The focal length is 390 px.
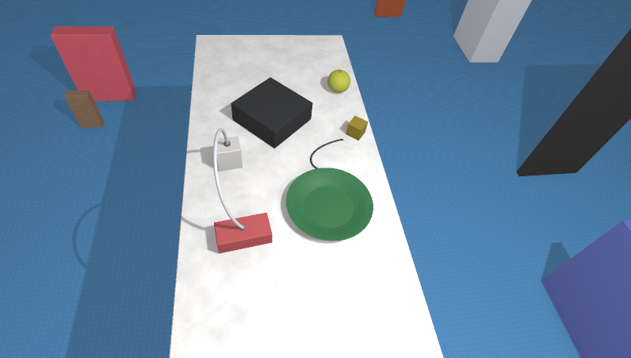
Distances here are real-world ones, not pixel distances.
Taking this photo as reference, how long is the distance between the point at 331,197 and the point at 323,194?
0.022m

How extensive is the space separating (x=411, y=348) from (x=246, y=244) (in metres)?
0.418

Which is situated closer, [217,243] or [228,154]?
[217,243]

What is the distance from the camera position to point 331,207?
98.9 centimetres

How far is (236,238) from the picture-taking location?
2.851 feet

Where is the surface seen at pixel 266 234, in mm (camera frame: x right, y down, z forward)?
(-111, 126, 882)

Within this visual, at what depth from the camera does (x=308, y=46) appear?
1.418 m

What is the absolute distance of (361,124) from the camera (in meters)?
1.128

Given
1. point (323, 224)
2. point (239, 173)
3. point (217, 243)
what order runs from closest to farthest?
point (217, 243), point (323, 224), point (239, 173)

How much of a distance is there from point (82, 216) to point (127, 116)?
0.696 meters

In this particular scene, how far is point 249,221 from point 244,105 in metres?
0.369

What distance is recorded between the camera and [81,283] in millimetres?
1670

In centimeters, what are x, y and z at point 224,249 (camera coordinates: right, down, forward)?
(-20.7, 16.0, 88.0)

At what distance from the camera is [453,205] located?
6.903 feet

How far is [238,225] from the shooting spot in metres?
0.855

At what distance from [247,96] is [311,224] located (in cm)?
43.5

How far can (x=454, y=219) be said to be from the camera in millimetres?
2047

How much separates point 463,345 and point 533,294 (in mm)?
462

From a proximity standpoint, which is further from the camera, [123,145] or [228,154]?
[123,145]

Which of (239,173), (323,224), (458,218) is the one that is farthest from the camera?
(458,218)

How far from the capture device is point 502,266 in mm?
1903

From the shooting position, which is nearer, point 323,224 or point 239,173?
point 323,224

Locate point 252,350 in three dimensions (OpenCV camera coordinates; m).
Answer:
(-0.125, 0.340, 0.771)
